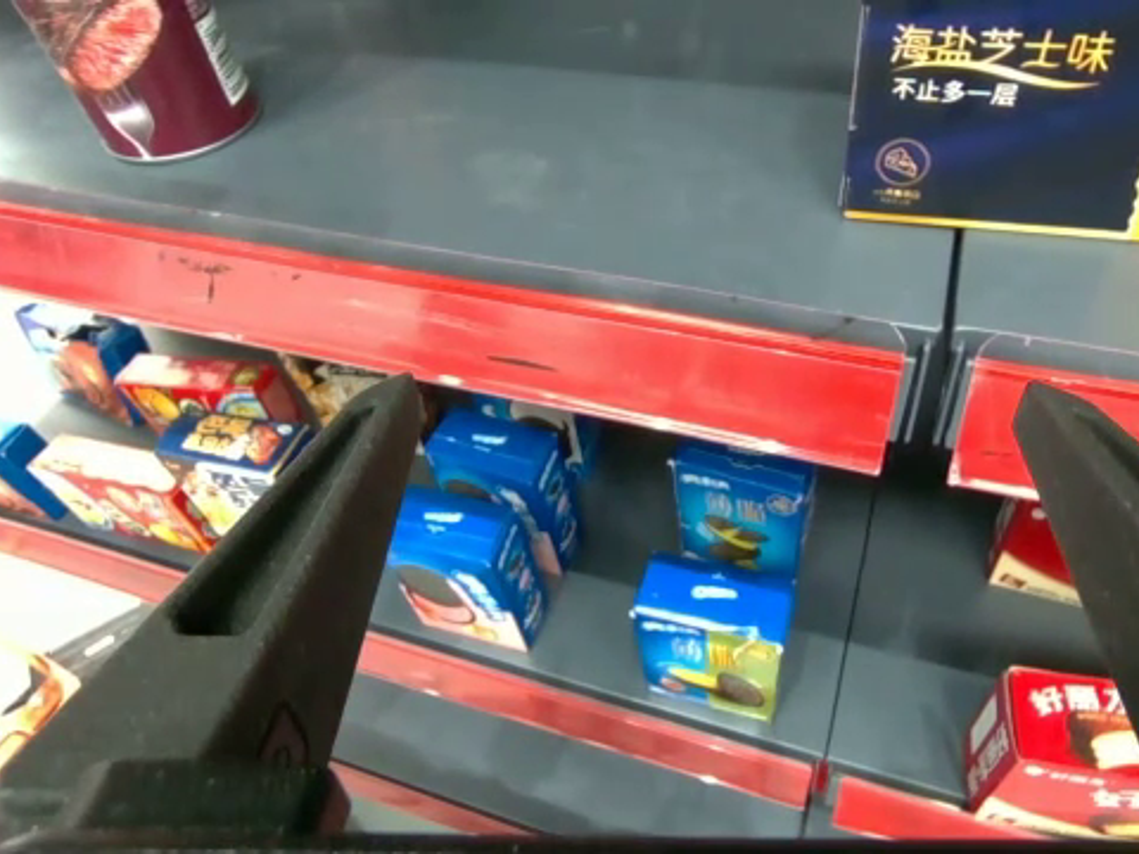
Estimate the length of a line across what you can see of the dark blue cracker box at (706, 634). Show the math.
Actual span ≈ 9.4 cm
Endpoints: (633, 618), (781, 651)
Apparent span = sqrt((781 - 633)^2 + (651 - 618)^2) = 152 px
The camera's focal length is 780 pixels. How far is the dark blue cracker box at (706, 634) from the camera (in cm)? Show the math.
Distance = focal length * actual span / apparent span = 780 * 9.4 / 152 = 48.2 cm
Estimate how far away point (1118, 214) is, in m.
0.24
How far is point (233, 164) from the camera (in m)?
0.33
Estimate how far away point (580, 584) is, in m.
0.63
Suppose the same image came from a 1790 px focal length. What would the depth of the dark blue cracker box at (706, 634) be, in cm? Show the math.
Distance = focal length * actual span / apparent span = 1790 * 9.4 / 152 = 110.7 cm
